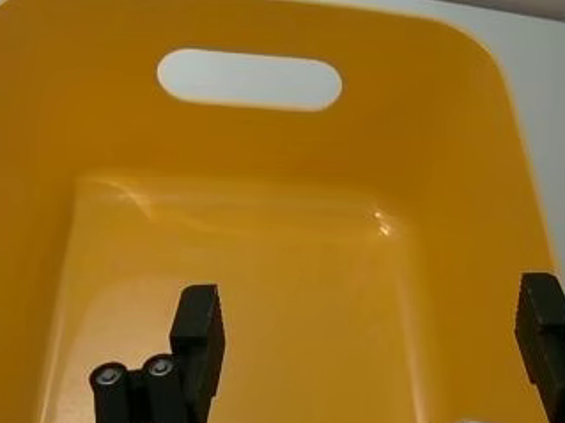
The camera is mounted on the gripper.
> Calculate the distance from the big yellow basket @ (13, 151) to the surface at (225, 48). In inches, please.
~4 inches
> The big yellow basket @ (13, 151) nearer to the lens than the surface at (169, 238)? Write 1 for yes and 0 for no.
1
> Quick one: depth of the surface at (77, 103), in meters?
I'd estimate 0.30 meters.
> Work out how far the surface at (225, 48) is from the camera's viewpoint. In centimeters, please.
It's about 28 centimeters away.
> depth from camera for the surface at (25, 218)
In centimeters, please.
It's roughly 29 centimeters from the lens.
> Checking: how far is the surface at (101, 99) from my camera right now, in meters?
Around 0.30 meters.
